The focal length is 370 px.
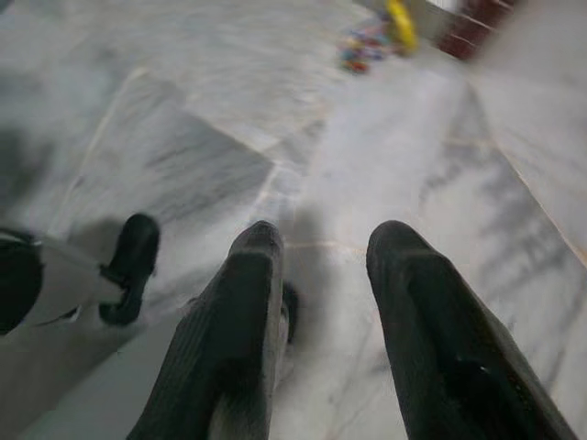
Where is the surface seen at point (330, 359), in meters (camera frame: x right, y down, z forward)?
(0.062, 0.242, 0.622)

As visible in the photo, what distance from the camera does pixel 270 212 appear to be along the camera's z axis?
25.73 inches

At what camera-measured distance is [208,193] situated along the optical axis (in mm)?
659

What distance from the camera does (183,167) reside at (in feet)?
2.179

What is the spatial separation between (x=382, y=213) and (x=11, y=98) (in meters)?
0.763

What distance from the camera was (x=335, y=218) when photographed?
648 millimetres

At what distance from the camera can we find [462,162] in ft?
2.140

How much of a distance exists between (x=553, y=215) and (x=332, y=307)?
1.371 feet

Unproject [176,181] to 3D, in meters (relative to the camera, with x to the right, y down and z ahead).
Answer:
(-0.211, -0.063, 0.662)

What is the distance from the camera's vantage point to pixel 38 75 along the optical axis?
0.744 metres

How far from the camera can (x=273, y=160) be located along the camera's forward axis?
0.662 meters

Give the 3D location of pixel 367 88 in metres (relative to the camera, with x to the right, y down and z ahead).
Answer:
(0.132, -0.231, 0.666)

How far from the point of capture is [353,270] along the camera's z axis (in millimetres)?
636

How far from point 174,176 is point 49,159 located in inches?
9.72

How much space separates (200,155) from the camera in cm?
66.6

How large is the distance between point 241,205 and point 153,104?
253 millimetres

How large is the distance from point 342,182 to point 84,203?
465 mm

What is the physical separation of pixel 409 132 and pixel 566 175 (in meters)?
0.284
